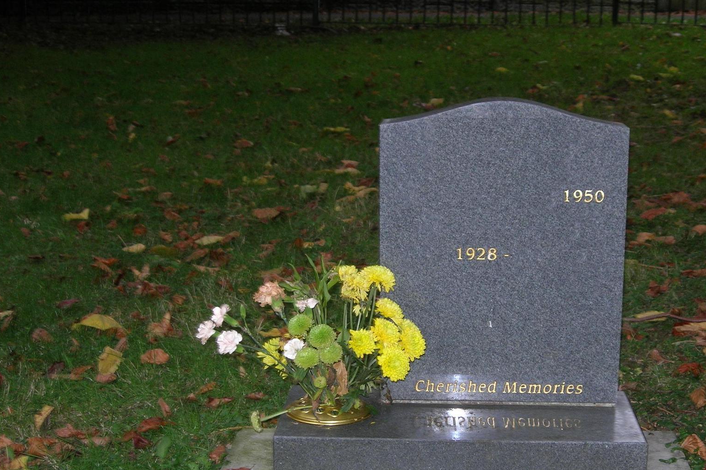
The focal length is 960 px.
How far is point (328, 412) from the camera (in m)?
3.516
